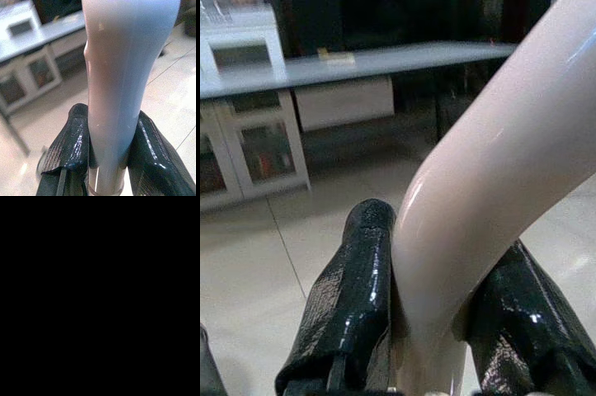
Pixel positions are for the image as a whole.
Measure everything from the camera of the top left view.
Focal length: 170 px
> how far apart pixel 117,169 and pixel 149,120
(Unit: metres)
About 0.027 metres.
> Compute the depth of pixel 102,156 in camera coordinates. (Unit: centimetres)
About 6.9 centimetres.
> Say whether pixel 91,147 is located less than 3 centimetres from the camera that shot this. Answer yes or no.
No.
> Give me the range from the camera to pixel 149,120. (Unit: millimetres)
About 73 millimetres.
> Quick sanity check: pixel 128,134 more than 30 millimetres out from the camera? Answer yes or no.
Yes.
